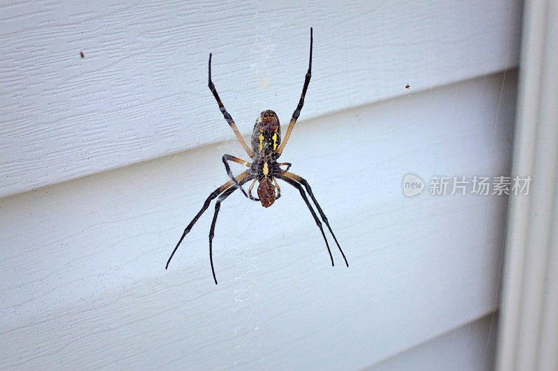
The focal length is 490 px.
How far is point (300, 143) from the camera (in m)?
0.178
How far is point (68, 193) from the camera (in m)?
0.147
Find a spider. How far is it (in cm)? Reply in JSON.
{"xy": [261, 169], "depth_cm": 17.8}
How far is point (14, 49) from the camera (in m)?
0.130
